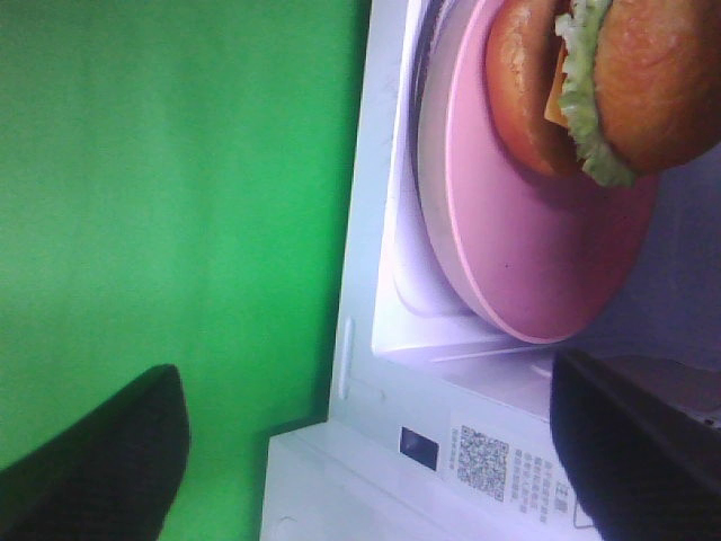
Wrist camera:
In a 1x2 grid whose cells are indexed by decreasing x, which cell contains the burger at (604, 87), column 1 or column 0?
Column 0

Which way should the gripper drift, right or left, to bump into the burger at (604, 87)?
Right

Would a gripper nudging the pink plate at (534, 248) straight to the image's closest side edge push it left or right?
Right

